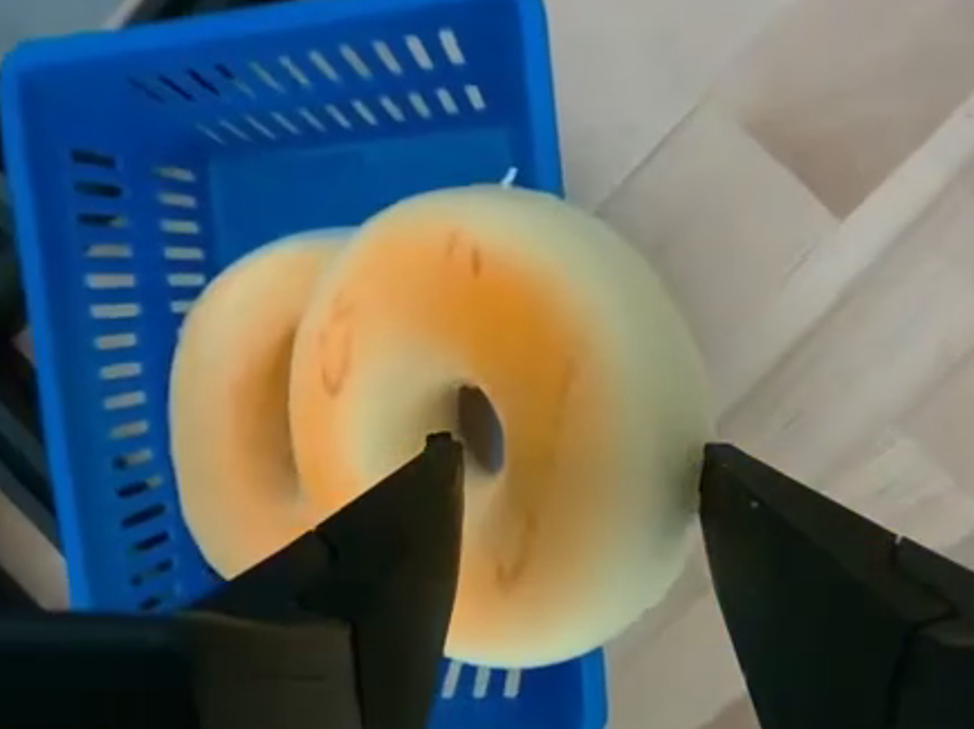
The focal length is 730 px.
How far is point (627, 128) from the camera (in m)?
0.190
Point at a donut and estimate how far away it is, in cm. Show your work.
Location: (488, 297)
Opposite edges: (352, 238), (664, 591)
Span in the image = √((664 − 352)² + (591 − 238)²) = 471 px
Actual span ≈ 8.2 cm
Depth = focal length × actual span / span in the image = 730 × 8.2 / 471 = 12.7 cm
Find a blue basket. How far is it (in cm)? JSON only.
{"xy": [214, 133], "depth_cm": 18.5}
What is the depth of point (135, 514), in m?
0.173
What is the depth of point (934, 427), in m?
0.186
